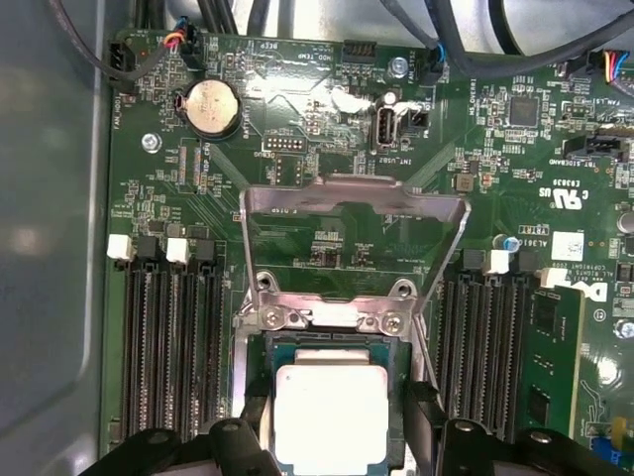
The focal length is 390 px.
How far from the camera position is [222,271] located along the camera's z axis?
15.6cm

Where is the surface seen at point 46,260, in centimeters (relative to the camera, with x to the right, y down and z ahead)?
(-8.6, 0.6, 12.3)

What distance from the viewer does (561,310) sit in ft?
0.446

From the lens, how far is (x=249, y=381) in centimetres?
15.7

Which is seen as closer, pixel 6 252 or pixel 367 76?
pixel 6 252

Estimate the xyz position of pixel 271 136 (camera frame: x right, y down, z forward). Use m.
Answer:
(-0.018, -0.042, 0.155)

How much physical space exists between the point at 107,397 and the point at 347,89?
0.156m

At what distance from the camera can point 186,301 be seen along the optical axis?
0.154 m

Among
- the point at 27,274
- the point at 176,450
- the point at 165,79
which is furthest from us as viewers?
the point at 165,79

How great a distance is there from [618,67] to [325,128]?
4.26 inches

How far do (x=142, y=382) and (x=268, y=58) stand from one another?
138 mm

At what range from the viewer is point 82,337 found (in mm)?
147

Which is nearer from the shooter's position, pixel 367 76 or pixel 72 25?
pixel 72 25

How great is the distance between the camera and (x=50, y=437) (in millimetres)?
131

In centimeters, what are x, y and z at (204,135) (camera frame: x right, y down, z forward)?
(-4.3, -4.1, 15.0)

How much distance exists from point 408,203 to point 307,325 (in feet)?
0.207

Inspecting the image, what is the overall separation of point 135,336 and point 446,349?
0.407 ft

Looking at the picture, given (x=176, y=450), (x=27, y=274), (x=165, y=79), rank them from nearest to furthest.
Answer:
(x=176, y=450), (x=27, y=274), (x=165, y=79)

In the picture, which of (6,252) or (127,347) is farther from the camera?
(127,347)

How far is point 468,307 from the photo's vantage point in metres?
0.157

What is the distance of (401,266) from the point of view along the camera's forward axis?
15.8 centimetres

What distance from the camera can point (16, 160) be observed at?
108 millimetres

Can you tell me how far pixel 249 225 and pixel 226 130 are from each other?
0.037 meters
